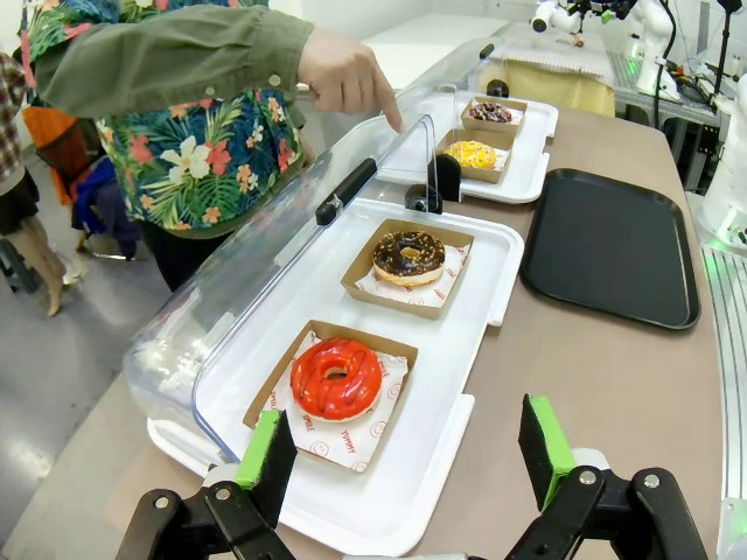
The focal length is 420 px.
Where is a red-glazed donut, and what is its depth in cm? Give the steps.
Location: (335, 376)
Opposite edges: (291, 379), (381, 379)
Size in pixels = 381 - 291 = 90 px
True size ≈ 9.3 cm
Depth = focal length * true size / size in pixels = 420 * 9.3 / 90 = 43.4 cm
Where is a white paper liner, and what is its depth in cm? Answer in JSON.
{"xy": [348, 443], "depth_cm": 39.2}
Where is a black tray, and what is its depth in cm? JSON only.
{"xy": [608, 250], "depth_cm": 56.1}
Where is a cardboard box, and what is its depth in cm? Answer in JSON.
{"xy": [362, 265], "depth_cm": 54.6}
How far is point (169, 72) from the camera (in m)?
0.37
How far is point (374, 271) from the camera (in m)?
0.55
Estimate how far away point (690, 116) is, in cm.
126.1
